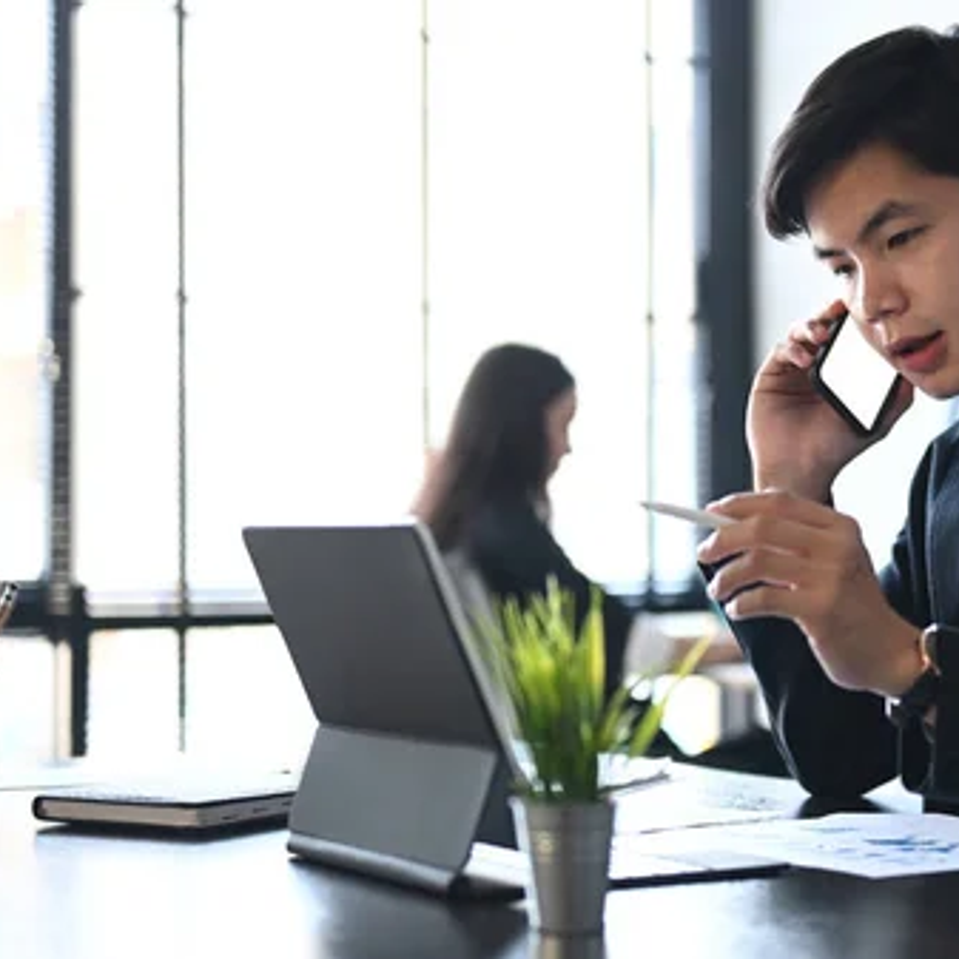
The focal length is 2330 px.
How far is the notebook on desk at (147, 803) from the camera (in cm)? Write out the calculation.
Endpoints: (31, 809), (291, 803)
Physical size ~ 22.8 cm
Apparent size = sqrt((291 - 31)**2 + (809 - 803)**2) = 260 px
Depth = focal length * physical size / apparent size = 2330 * 22.8 / 260 = 204.3 cm
